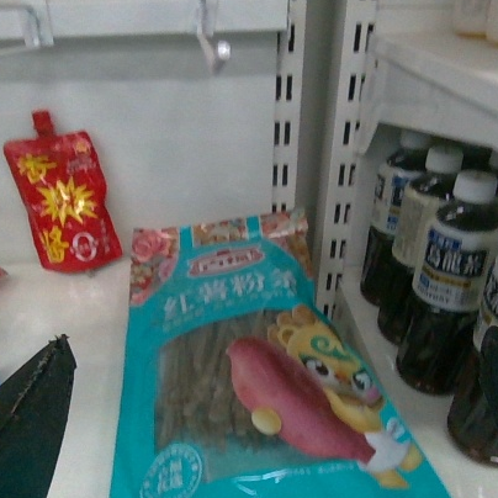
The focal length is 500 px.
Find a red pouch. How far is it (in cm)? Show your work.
Pixel: (64, 194)
Edge pixels: (36, 111), (89, 270)
Span in pixels = sqrt((89 - 36)^2 + (270 - 111)^2) = 168 px
Real span ≈ 17.5 cm
Depth = focal length * real span / span in pixels = 500 * 17.5 / 168 = 52.1 cm
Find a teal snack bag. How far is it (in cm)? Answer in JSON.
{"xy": [257, 398], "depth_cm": 33.7}
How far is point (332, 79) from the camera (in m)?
0.533
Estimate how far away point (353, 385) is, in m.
0.363
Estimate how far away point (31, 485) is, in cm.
8.2
